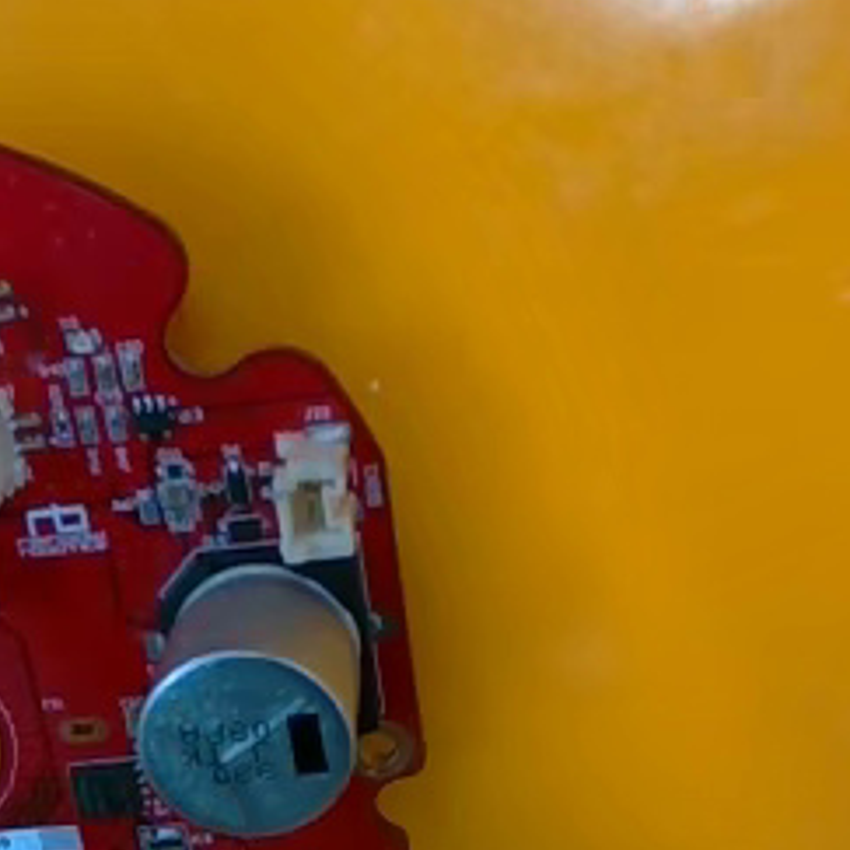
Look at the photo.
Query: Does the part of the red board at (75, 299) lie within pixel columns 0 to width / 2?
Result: Yes
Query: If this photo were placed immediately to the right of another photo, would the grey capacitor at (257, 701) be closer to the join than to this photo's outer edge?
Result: Yes
